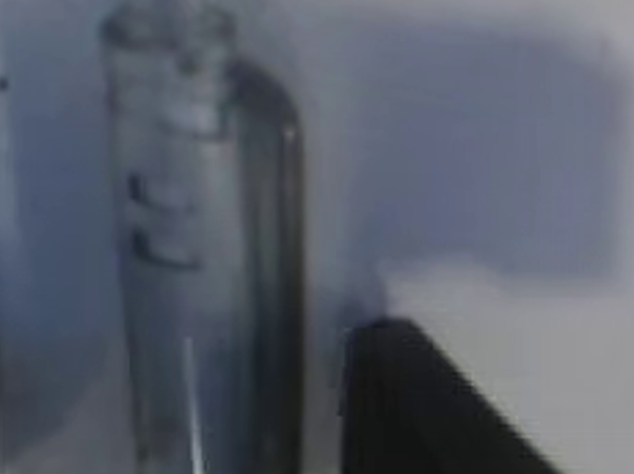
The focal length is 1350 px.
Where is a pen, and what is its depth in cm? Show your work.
Location: (208, 133)
Edge pixels: (125, 317), (301, 304)
Span in the image = √((301 − 125)² + (317 − 304)²) = 176 px
True span ≈ 1.4 cm
Depth = focal length × true span / span in the image = 1350 × 1.4 / 176 = 10.7 cm
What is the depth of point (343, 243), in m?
0.11
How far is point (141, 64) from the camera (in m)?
0.10
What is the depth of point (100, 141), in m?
0.11
